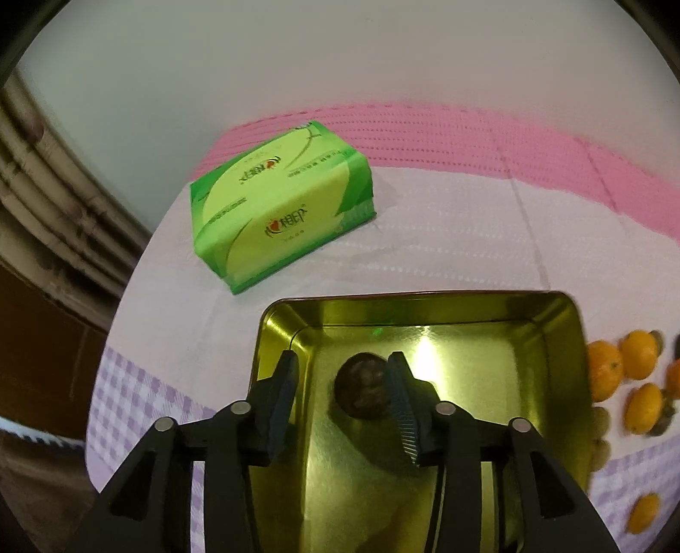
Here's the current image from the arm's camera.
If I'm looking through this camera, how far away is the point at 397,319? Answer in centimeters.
15.0
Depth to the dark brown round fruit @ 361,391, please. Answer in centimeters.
12.8
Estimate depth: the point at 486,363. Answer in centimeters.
13.8
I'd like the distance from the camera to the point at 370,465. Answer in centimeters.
12.4
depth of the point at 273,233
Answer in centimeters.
17.4
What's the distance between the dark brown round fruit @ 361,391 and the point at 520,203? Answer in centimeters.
20.9
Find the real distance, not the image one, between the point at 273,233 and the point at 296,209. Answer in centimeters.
2.3
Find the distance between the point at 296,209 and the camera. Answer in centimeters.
17.0
